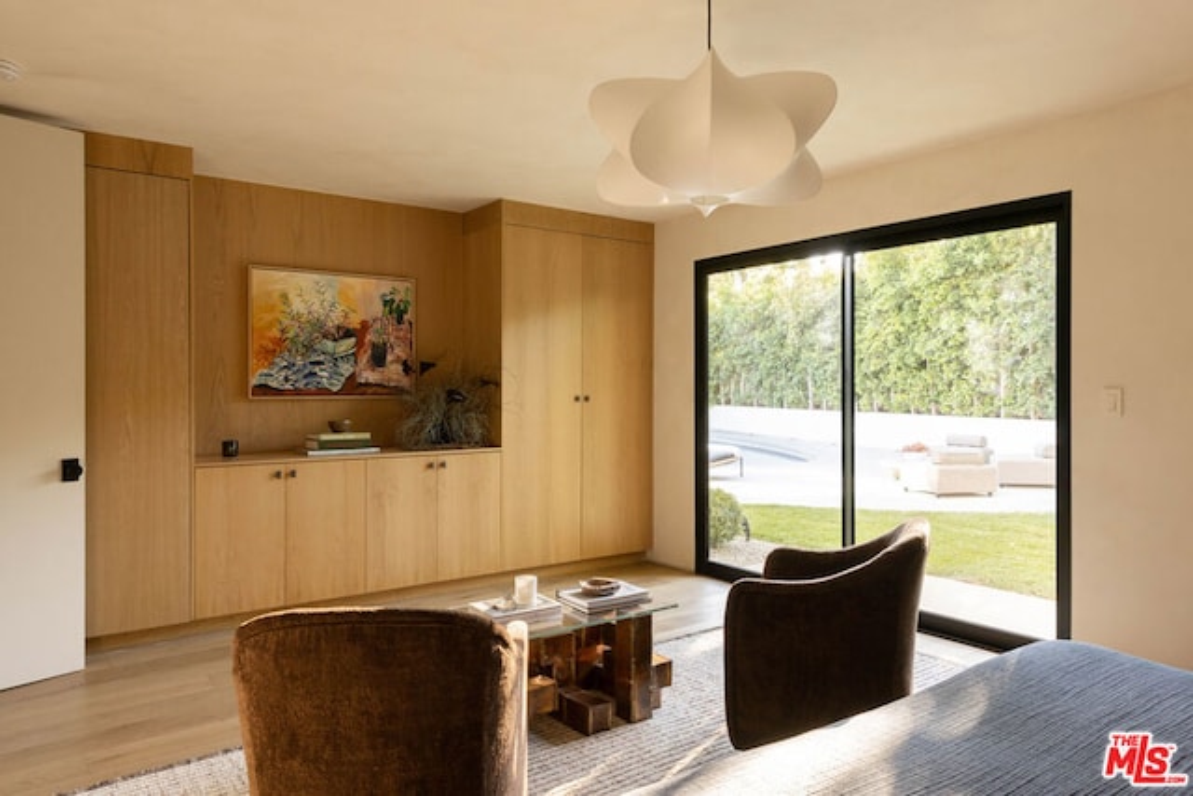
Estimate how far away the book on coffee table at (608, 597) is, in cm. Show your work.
Edge pixels: (561, 603), (646, 589)
Real size ≈ 32.0 cm
Apparent size = √((646 − 561)² + (603 − 589)²) = 86 px
Focal length ≈ 780 px
Distance from the camera = focal length × real size / apparent size = 780 × 32.0 / 86 = 290.2 cm
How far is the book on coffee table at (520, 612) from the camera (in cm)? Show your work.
Edge pixels: (473, 609), (562, 605)
Real size ≈ 31.0 cm
Apparent size = √((562 − 473)² + (609 − 605)²) = 89 px
Distance from the camera = focal length × real size / apparent size = 780 × 31.0 / 89 = 271.7 cm
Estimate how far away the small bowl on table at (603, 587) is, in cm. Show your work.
Edge pixels: (579, 584), (620, 587)
Real size ≈ 15.4 cm
Apparent size = √((620 − 579)² + (587 − 584)²) = 41 px
Distance from the camera = focal length × real size / apparent size = 780 × 15.4 / 41 = 293.0 cm
